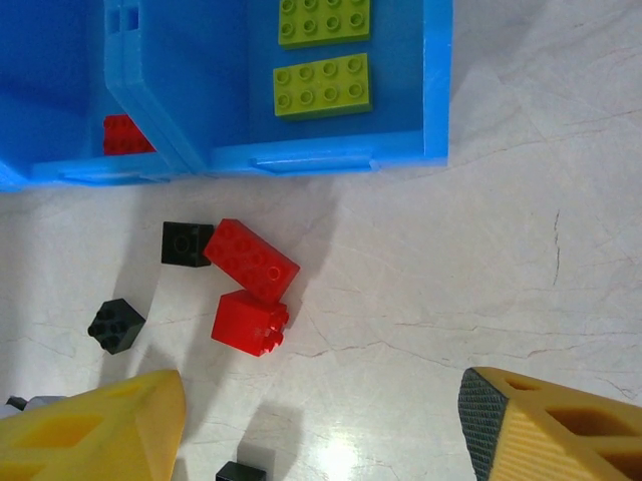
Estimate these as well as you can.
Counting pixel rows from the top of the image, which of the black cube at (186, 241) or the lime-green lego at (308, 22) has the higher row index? the black cube
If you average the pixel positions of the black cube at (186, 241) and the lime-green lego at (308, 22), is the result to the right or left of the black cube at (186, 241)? right
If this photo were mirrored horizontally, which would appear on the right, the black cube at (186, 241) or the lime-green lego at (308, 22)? the black cube
